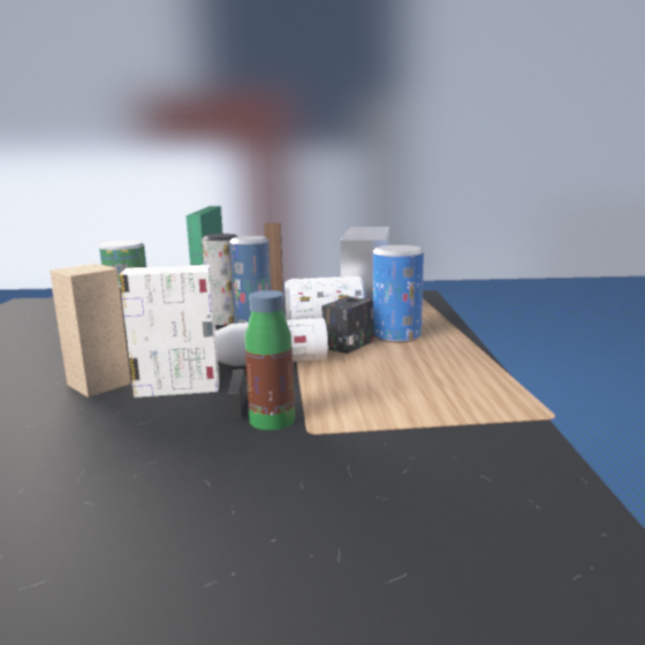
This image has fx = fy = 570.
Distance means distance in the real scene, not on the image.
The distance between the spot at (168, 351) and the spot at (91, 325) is 8.5cm.
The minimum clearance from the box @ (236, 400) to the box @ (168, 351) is 2.2cm.
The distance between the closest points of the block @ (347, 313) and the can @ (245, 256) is 11.1cm.
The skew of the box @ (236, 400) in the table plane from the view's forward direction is 4 degrees.
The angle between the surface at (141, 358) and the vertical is 0 degrees.
